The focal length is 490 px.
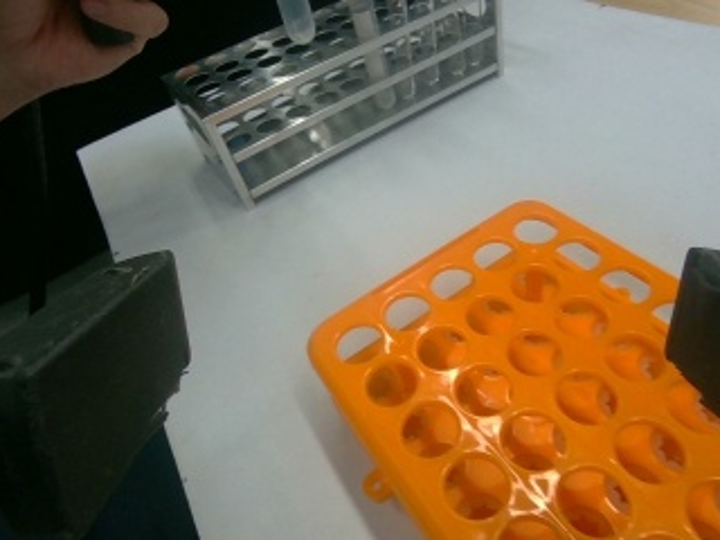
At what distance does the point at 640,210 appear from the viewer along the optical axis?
26.2 cm

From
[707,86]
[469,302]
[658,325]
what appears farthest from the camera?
[707,86]

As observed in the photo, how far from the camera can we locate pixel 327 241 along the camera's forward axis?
30.8cm

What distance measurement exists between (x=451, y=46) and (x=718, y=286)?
347 millimetres

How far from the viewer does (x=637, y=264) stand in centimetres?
17.8

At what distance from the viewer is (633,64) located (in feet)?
1.22

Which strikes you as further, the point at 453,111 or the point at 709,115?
the point at 453,111

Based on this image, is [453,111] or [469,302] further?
[453,111]

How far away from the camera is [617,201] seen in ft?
0.89

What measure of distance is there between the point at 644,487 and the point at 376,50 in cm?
31.3

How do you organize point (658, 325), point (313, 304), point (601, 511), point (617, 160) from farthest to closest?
1. point (617, 160)
2. point (313, 304)
3. point (658, 325)
4. point (601, 511)

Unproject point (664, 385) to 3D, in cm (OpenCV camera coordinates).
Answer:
(9.4, 3.6, 14.3)

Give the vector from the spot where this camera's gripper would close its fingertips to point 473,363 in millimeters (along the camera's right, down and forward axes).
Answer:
(23, 23, 54)

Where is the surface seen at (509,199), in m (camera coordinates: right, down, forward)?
(0.092, -0.044, 0.295)

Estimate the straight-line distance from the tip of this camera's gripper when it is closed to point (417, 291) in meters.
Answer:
0.08

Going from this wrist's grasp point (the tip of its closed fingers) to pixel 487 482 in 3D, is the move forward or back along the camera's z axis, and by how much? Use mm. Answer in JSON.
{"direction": "forward", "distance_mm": 27}

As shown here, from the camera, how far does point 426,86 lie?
0.39m

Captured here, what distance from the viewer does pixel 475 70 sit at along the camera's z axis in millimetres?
396

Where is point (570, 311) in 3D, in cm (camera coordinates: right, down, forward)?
(7.7, 1.5, 17.4)

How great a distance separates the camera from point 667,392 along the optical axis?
0.465ft

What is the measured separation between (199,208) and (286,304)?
13.9 centimetres

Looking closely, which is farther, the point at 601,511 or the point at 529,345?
the point at 529,345

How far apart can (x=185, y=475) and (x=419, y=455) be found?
0.12m

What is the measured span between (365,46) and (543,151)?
0.14m

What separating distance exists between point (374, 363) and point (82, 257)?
1.44 metres

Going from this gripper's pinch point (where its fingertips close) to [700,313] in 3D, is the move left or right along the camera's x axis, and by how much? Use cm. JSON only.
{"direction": "right", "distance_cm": 3.7}

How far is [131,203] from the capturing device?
1.309 feet
